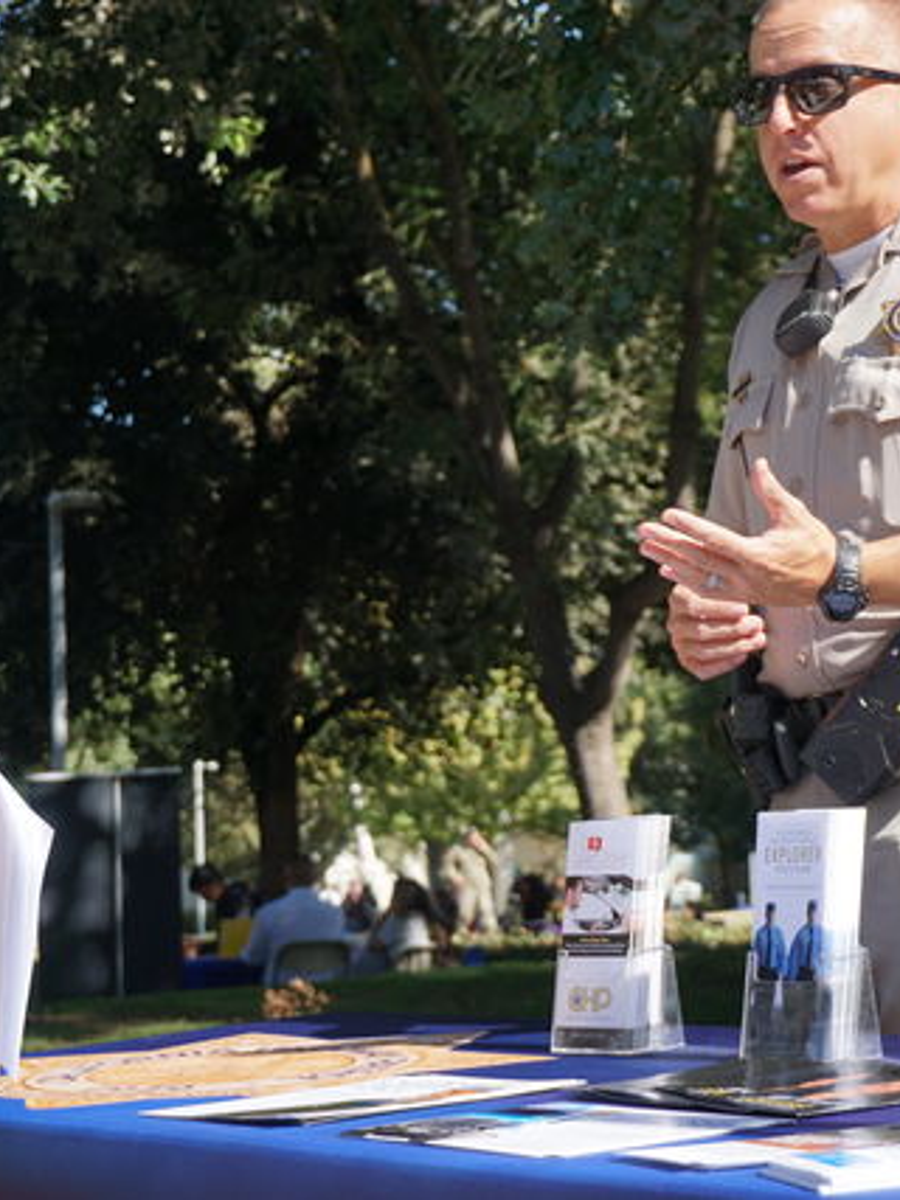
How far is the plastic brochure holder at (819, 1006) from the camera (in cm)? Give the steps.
Edge pixels: (742, 1010), (877, 1010)
Actual span ≈ 15.9 cm
Span in the image = 877 - 742 = 135 px
Focal length ≈ 2280 px
Depth = focal length × actual span / span in the image = 2280 × 15.9 / 135 = 268.5 cm
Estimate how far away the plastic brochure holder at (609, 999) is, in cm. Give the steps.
Edge pixels: (553, 999), (680, 999)
Actual span ≈ 17.3 cm
Span in the image = 680 - 553 = 127 px
Depth = focal length × actual span / span in the image = 2280 × 17.3 / 127 = 310.6 cm
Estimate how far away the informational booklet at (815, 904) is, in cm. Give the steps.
Edge pixels: (808, 809), (806, 980)
Actual span ≈ 20.3 cm
Span in the image = √((808 - 806)² + (980 - 809)²) = 171 px
Depth = focal length × actual span / span in the image = 2280 × 20.3 / 171 = 270.7 cm
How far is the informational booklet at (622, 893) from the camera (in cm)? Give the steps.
Edge pixels: (617, 817), (617, 955)
Actual span ≈ 18.6 cm
Span in the image = 955 - 817 = 138 px
Depth = focal length × actual span / span in the image = 2280 × 18.6 / 138 = 307.3 cm
